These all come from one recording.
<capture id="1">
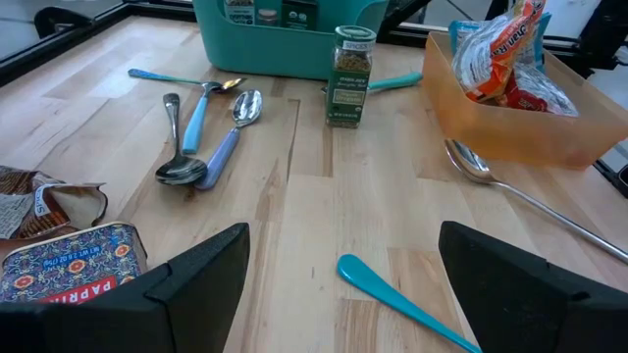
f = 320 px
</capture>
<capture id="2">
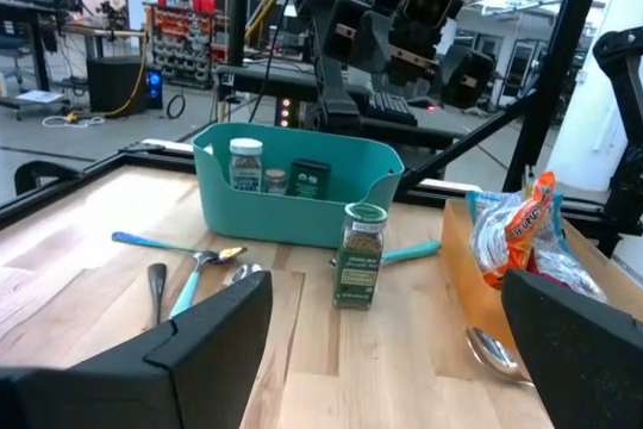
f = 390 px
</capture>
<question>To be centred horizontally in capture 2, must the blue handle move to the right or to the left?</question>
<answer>left</answer>
